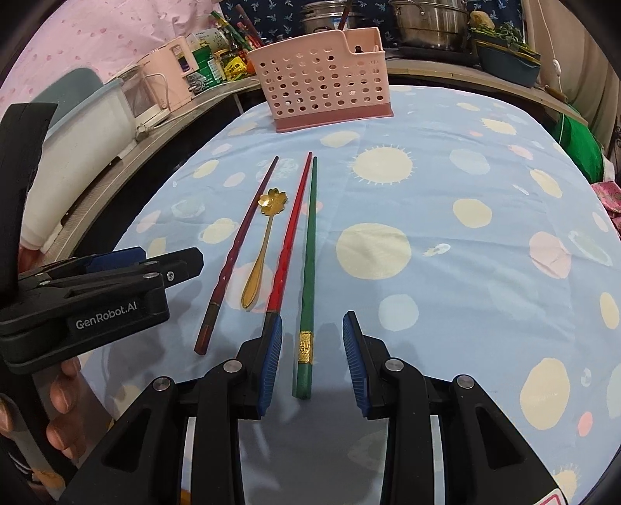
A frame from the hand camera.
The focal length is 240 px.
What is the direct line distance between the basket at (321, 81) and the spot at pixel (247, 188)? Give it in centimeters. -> Somewhere around 19 cm.
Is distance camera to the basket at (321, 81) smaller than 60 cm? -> yes
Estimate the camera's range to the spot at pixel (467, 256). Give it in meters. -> The depth is 0.14 m.
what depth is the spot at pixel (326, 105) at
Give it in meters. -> Its depth is about 0.30 m.
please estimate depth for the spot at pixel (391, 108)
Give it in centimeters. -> About 31 cm from the camera.
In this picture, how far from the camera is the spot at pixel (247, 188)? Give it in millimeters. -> Looks like 257 mm.
